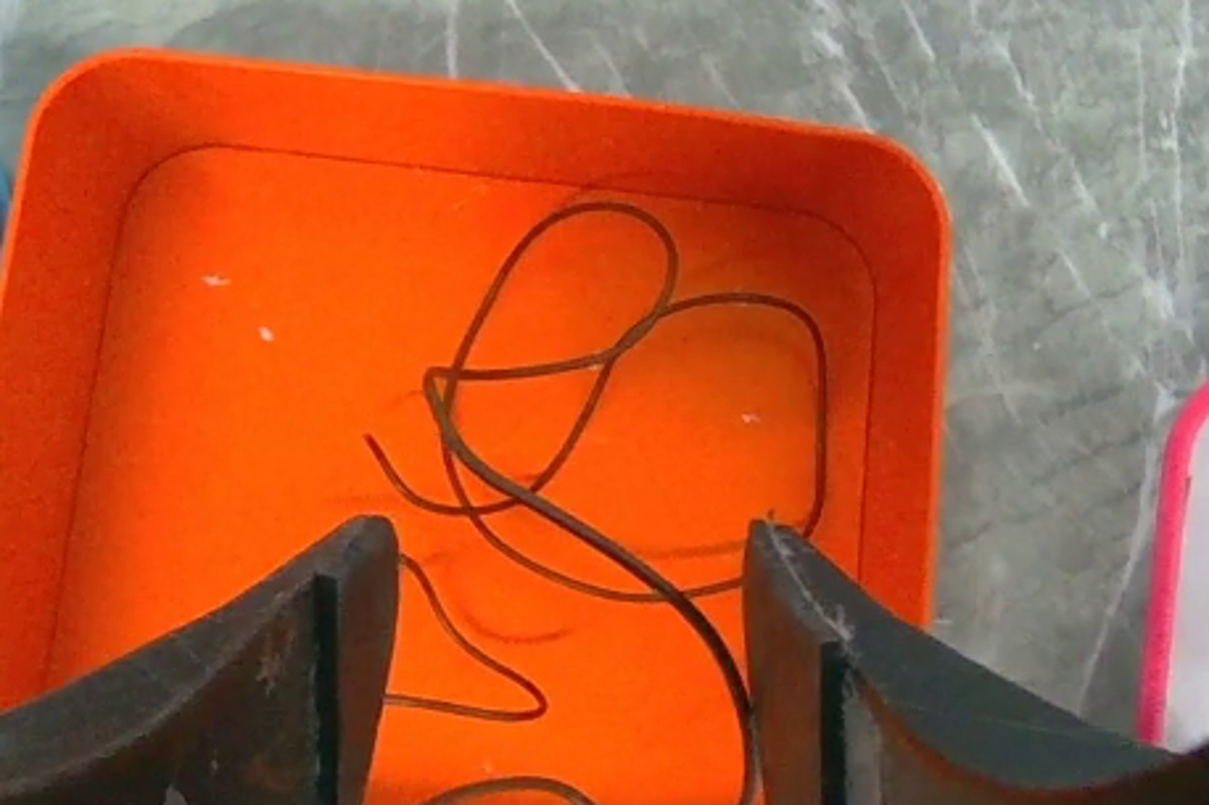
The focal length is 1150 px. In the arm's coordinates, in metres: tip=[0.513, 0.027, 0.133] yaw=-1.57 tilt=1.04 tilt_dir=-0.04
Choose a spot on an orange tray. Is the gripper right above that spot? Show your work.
Orange tray: at (275, 212)
Spot straight below the gripper: (556, 572)
Gap right in the picture ≈ -0.068 m
Gap up in the picture ≈ 0.086 m
Picture right, in the arm's axes = (cos(yaw), sin(yaw)) = (cos(-1.57), sin(-1.57)) = (0.001, -1.000)
Picture up, in the arm's axes = (-sin(yaw), cos(yaw)) = (1.000, 0.001)
Move = gap right × picture right + gap up × picture up = -0.068 × (0.001, -1.000) + 0.086 × (1.000, 0.001) = (0.086, 0.068) m
Goal = tip + move = (0.513, 0.027) + (0.086, 0.068) = (0.599, 0.095) m
Length of the move = √(0.086² + 0.068²) = 0.110 m
Lined up (within 0.02 m)? 0.110 ≥ 0.02, so no
